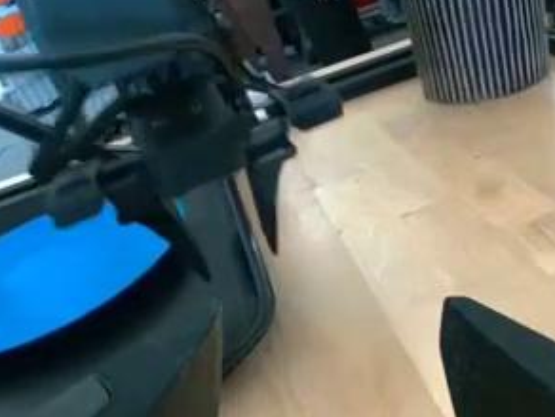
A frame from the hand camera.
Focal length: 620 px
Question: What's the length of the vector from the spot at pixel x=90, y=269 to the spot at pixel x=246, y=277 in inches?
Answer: ~6.0 inches

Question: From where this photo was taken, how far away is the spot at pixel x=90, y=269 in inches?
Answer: ~20.1 inches

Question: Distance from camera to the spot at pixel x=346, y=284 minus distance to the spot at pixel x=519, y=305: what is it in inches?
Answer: ~2.6 inches

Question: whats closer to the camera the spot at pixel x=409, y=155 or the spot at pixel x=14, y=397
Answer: the spot at pixel x=14, y=397

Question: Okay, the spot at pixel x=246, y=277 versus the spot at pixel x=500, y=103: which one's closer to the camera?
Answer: the spot at pixel x=246, y=277

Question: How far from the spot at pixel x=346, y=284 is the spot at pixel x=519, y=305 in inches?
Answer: ~4.2 inches

